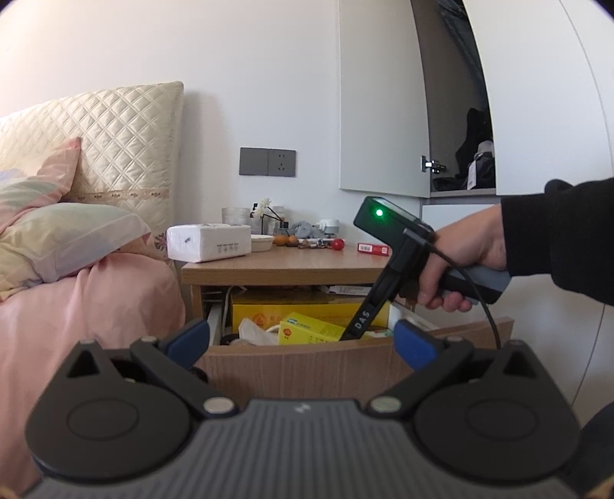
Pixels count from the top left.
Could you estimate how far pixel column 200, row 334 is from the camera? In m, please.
0.120 m

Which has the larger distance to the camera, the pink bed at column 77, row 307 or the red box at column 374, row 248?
the red box

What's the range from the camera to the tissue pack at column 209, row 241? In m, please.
0.438 m

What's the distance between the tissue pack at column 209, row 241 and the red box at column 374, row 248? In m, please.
0.358 m

